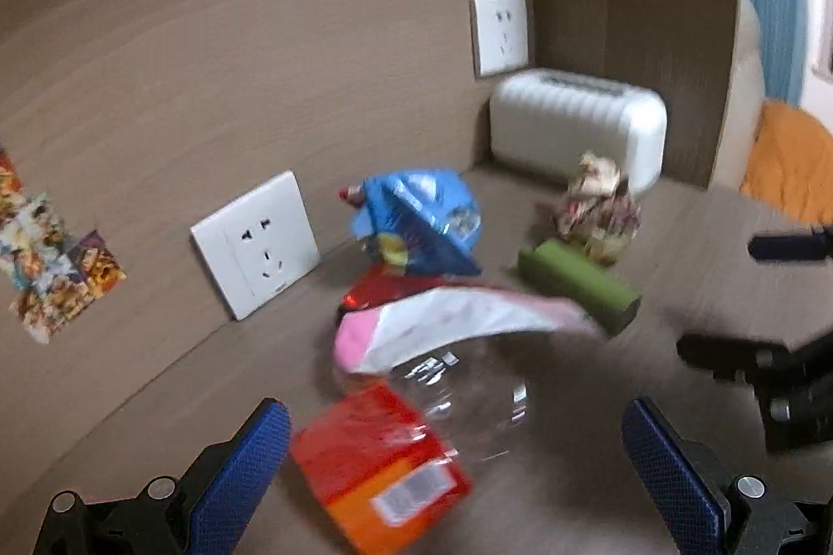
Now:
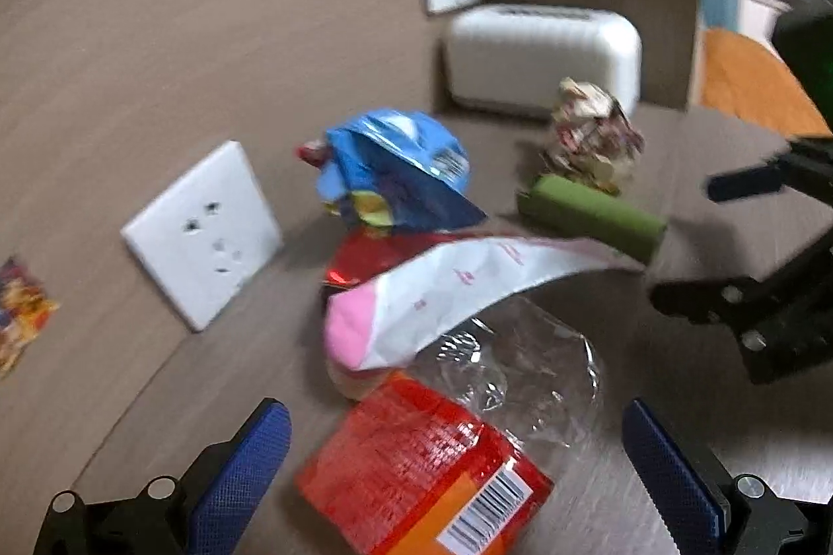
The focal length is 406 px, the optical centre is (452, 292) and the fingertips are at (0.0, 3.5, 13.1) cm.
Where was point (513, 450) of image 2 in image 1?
[449, 454]
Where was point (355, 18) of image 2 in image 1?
[409, 76]
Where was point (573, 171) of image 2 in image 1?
[571, 240]
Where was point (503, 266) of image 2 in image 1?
[475, 315]
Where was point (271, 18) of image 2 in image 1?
[333, 71]
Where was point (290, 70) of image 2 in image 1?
[345, 118]
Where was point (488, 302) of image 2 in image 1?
[455, 340]
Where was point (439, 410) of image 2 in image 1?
[400, 413]
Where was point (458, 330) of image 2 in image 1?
[428, 356]
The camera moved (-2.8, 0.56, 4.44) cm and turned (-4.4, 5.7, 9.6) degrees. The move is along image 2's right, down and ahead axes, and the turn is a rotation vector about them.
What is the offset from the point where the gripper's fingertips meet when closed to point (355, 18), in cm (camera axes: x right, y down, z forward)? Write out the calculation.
Same point in image 1: (409, 76)
Lens distortion: too large to triangulate
Estimated depth ≈ 24.1 cm
Right of the camera ≈ -7.1 cm
Down from the camera ≈ -20.1 cm
From the fingertips = (right, down, depth) - fingertips = (-7.1, -20.1, 24.1) - (0.0, 3.5, 13.1) = (-7.1, -23.6, 11.0) cm
Would closing now pinch that exact spot? no
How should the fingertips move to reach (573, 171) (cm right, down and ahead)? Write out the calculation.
Same point in image 1: (571, 240)
Lens distortion: too large to triangulate
Estimated depth ≈ 24.0 cm
Right of the camera ≈ 7.6 cm
Down from the camera ≈ -7.7 cm
From the fingertips = (right, down, depth) - fingertips = (7.6, -7.7, 24.0) - (0.0, 3.5, 13.1) = (7.6, -11.2, 10.9) cm
Would closing now pinch that exact spot? no
